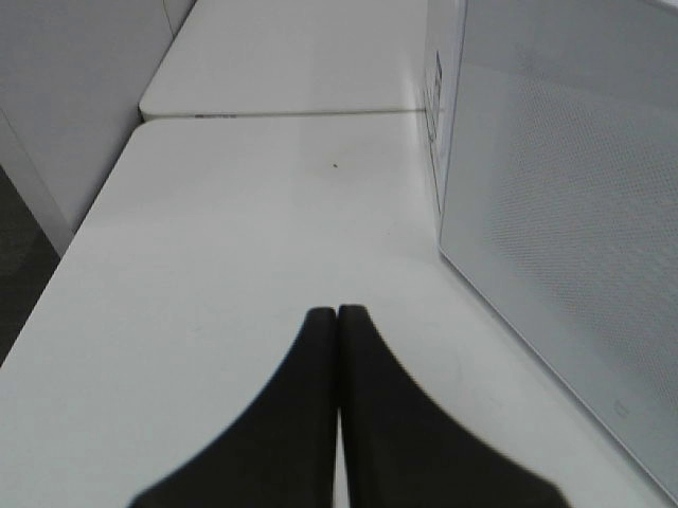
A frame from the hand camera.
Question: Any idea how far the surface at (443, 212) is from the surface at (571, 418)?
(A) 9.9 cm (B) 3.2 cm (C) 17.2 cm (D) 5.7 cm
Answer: (C)

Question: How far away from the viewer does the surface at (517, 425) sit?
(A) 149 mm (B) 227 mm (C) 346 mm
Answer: (C)

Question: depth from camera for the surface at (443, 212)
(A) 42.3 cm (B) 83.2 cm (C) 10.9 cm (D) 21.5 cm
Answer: (A)

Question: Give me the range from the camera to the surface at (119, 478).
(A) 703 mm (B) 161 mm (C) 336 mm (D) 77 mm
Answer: (C)

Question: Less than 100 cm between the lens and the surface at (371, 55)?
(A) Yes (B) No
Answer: (A)

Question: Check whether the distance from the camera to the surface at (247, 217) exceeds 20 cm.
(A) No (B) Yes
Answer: (B)

